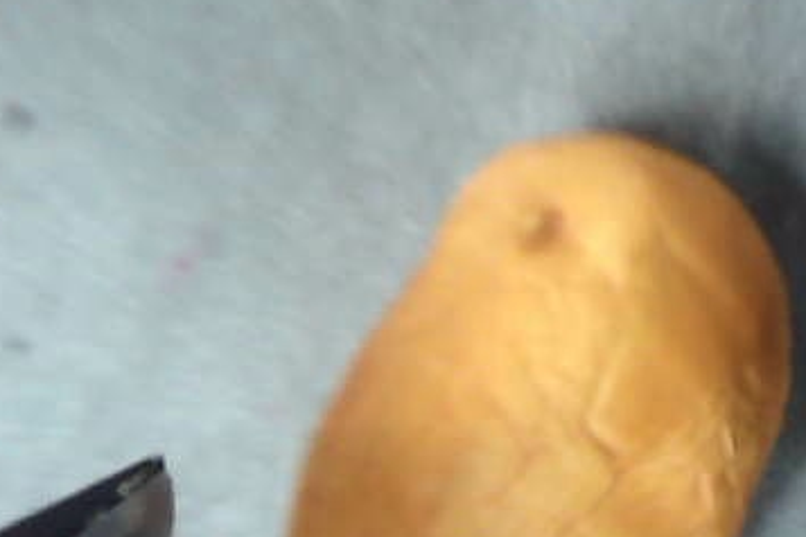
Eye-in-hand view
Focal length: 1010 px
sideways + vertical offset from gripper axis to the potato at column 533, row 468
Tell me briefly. Go 1 millimeter to the left and 12 millimeters up.
